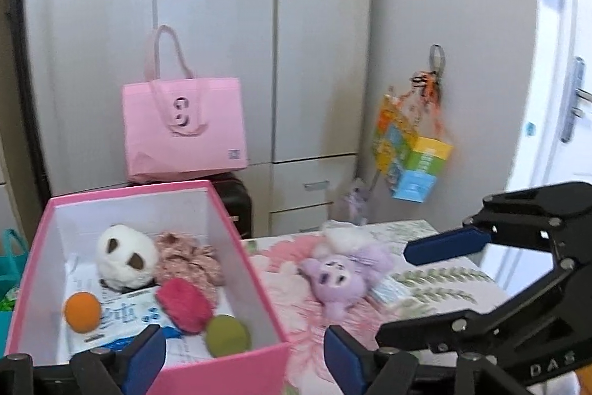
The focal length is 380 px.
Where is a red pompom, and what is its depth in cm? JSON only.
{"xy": [185, 305], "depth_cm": 37.2}
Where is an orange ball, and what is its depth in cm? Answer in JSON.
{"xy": [82, 311], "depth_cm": 35.7}
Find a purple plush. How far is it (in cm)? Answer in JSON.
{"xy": [341, 272], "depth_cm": 43.8}
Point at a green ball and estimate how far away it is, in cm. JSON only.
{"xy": [227, 335], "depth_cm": 36.6}
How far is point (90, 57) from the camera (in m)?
0.877
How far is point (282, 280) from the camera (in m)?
0.488
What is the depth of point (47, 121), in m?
0.923
